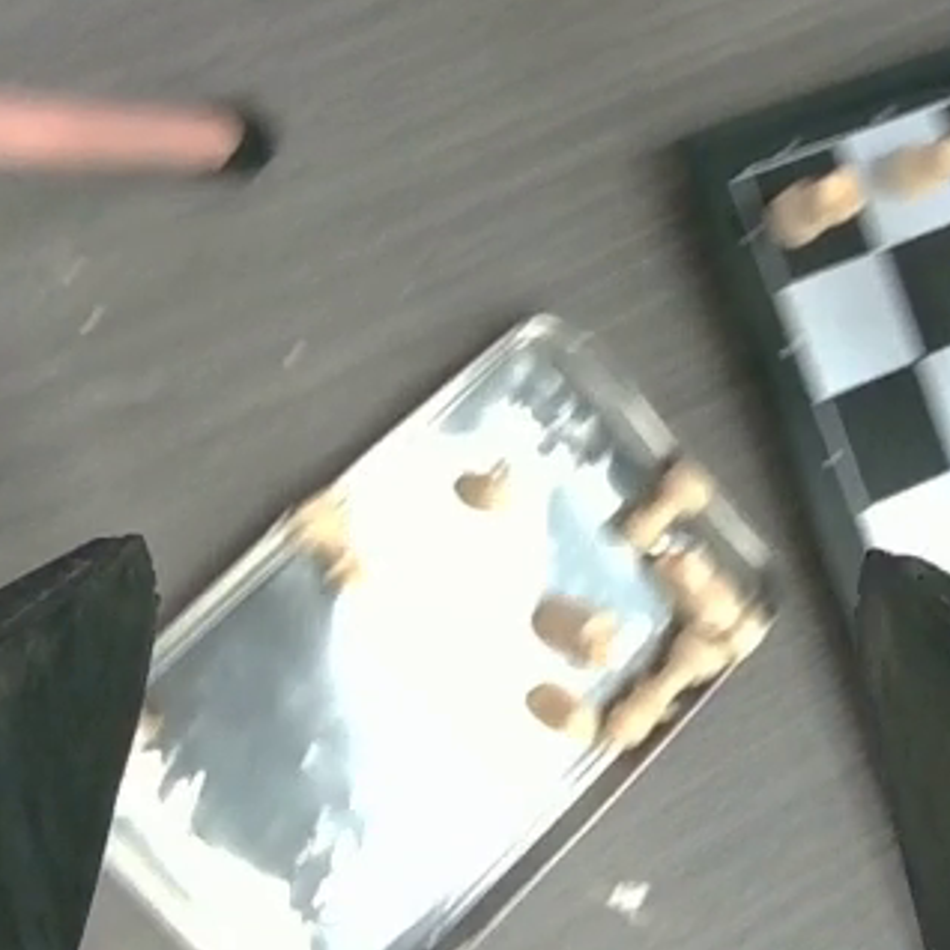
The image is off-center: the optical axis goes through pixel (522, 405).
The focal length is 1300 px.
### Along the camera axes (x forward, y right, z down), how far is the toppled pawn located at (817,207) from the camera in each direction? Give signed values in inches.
(14.2, 3.2, -2.2)

